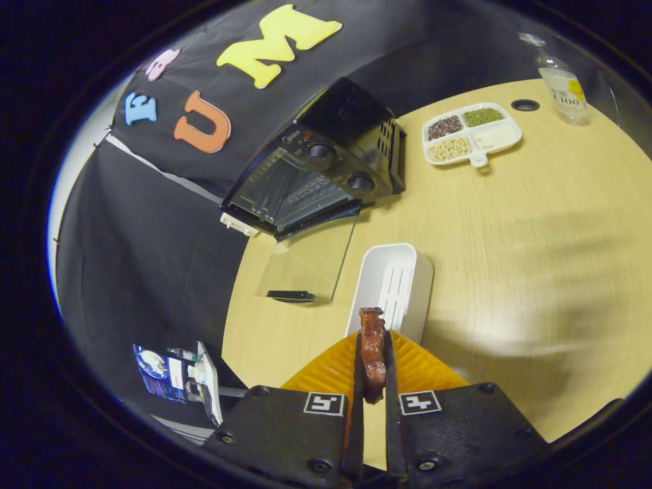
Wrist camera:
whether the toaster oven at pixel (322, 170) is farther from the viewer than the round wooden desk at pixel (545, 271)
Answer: Yes.
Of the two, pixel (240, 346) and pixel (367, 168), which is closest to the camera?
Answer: Of pixel (240, 346) and pixel (367, 168), the shallower in depth is pixel (367, 168).
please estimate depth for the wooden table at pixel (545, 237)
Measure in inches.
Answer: The wooden table at pixel (545, 237) sits 5.1 inches from the camera.
